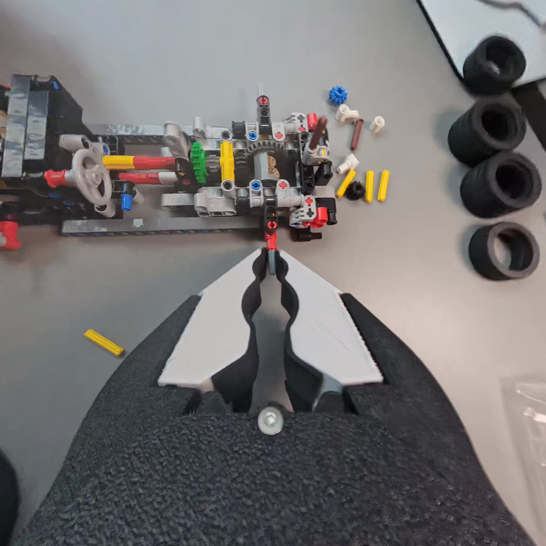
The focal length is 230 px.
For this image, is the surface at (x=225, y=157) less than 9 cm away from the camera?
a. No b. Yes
a.

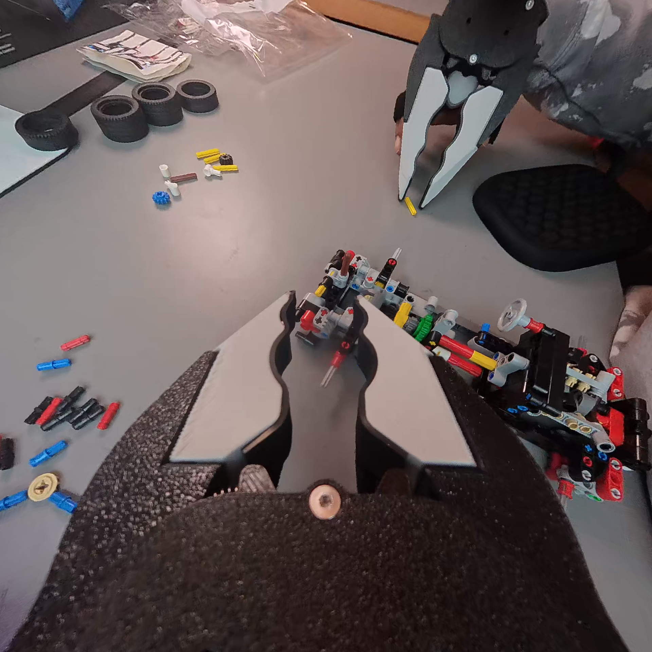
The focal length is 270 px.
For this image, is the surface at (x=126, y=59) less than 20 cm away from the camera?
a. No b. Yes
a.

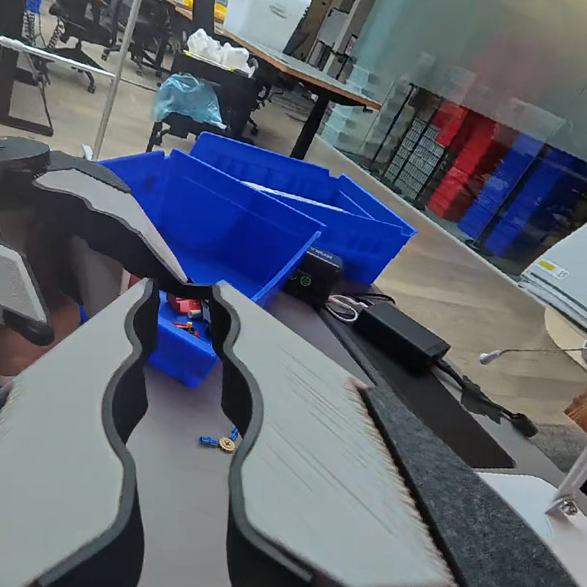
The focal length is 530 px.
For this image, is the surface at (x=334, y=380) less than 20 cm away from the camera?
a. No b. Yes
b.

